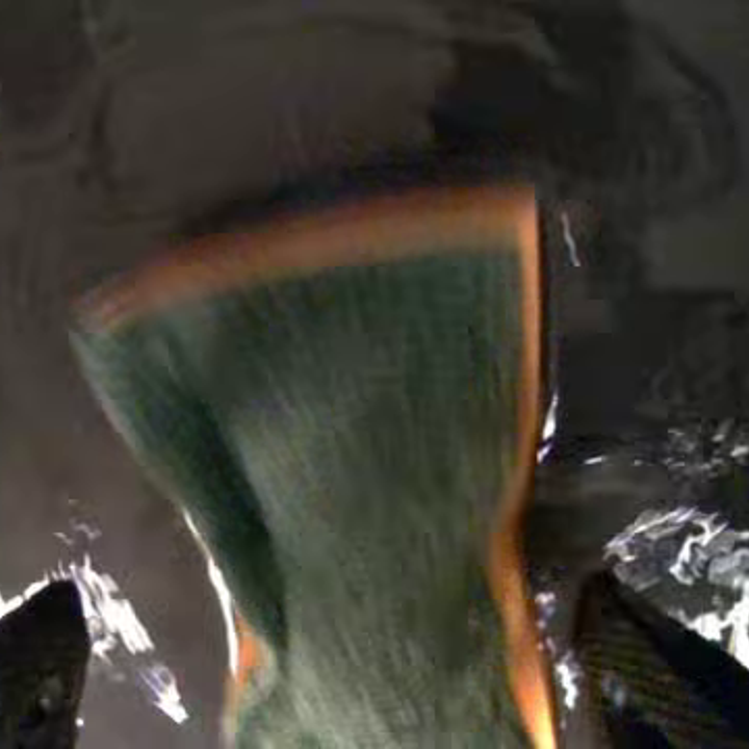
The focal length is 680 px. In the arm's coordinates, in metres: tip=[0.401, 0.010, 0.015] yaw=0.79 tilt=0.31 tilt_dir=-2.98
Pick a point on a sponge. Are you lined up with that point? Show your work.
Sponge: at (356, 479)
Where the gripper would land: (329, 615)
Offset right in the picture ≈ 0.004 m
Offset up in the picture ≈ 0.024 m
Picture right, in the arm's axes = (cos(yaw), sin(yaw)) = (cos(0.79), sin(0.79)) = (0.704, 0.710)
Picture up, in the arm's axes = (-sin(yaw), cos(yaw)) = (-0.710, 0.704)
Move = offset right × picture right + offset up × picture up = 0.004 × (0.704, 0.710) + 0.024 × (-0.710, 0.704) = (-0.014, 0.020) m
Goal = tip + move = (0.401, 0.010) + (-0.014, 0.020) = (0.387, 0.030) m
Distance to move = √((-0.014)² + 0.020²) = 0.024 m
Lined up (within 0.02 m)? 0.024 ≥ 0.02, so no
